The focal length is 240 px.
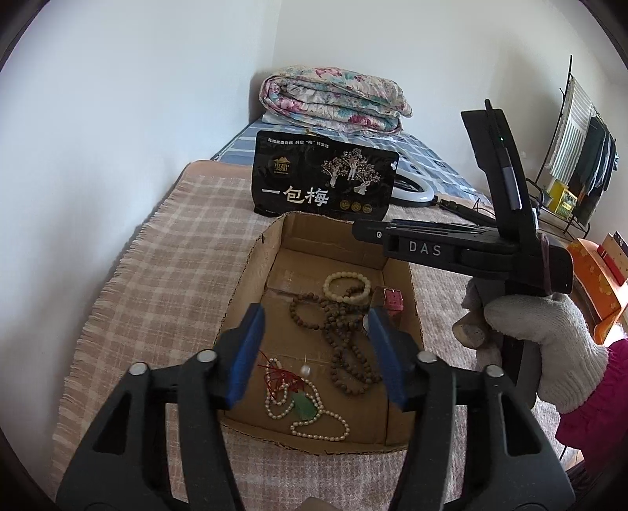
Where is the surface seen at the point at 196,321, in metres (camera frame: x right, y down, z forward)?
(-0.132, 0.082, 0.239)

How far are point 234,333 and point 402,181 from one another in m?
0.713

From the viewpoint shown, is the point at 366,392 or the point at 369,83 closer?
the point at 366,392

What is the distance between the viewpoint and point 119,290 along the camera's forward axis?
0.238 metres

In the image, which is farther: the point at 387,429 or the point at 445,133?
the point at 445,133

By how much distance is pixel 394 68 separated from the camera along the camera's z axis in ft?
3.993

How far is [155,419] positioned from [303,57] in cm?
169.2

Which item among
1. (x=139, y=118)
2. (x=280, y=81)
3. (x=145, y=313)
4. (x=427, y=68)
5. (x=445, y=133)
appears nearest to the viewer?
(x=145, y=313)

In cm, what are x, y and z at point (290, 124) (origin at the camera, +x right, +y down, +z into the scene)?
(-11.5, -58.6, 104.3)

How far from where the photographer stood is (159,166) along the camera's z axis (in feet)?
1.247

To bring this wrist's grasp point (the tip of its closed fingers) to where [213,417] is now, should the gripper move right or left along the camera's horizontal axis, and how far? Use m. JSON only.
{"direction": "left", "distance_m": 0.027}

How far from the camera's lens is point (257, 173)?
1.223 feet

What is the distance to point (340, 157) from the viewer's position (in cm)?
36.5

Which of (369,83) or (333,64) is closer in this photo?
(369,83)

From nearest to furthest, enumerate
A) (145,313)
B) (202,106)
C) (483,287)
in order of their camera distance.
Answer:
1. (483,287)
2. (145,313)
3. (202,106)

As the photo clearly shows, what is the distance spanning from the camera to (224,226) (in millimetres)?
376

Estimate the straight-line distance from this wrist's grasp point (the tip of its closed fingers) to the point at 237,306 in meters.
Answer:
0.109

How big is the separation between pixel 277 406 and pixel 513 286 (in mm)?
208

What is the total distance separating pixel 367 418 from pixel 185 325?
213 mm

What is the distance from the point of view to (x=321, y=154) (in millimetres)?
365

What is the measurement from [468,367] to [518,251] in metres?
0.225

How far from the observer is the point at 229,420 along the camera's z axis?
0.159 metres

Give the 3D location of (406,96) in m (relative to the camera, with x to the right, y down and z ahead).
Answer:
(0.633, -1.042, 1.345)

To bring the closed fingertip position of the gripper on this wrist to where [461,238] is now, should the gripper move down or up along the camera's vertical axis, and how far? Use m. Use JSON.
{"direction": "up", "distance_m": 0.040}

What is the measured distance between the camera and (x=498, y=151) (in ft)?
0.333

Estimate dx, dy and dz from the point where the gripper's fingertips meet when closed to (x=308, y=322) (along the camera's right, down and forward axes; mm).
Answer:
(-7, 48, 131)

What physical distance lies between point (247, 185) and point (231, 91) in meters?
0.474
